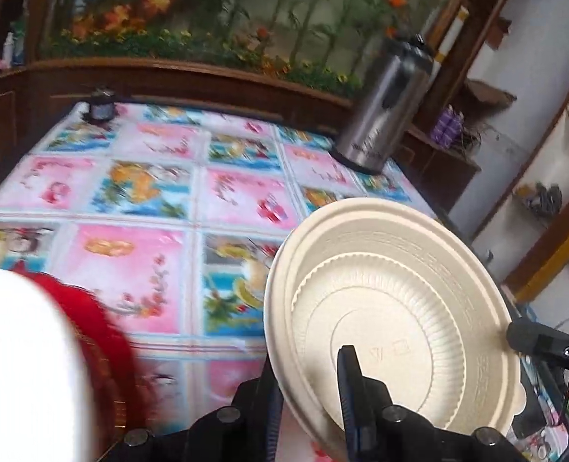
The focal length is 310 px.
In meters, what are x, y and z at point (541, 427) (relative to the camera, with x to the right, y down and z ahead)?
(0.330, 0.241, 0.227)

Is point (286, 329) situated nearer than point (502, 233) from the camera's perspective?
Yes

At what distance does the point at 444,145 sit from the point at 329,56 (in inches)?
29.73

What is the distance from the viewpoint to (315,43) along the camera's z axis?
4.020 ft

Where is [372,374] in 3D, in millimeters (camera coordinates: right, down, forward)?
(46, 75, 143)

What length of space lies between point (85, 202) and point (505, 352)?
1.397ft

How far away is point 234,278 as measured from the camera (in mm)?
298

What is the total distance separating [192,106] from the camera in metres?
0.639

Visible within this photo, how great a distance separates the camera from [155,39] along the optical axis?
40.92 inches

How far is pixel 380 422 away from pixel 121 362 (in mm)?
163

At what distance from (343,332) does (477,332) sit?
8.6cm

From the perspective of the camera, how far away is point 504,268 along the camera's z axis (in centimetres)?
129.3

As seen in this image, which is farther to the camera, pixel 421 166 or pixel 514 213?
pixel 421 166

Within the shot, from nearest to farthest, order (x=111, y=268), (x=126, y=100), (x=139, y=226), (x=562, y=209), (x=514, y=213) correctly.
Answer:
(x=111, y=268) < (x=139, y=226) < (x=126, y=100) < (x=562, y=209) < (x=514, y=213)

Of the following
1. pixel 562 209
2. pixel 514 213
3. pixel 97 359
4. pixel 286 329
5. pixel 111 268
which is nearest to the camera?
pixel 286 329

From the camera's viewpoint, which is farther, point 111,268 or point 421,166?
point 421,166

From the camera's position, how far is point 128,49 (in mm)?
1002

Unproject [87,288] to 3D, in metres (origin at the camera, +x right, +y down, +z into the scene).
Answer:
(-0.180, 0.044, 0.233)

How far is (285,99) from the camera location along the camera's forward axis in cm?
126.7

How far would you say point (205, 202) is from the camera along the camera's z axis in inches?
14.94

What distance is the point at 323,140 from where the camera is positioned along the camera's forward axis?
2.335 feet

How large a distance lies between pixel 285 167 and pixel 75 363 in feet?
1.499

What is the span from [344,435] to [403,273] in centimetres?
11.5
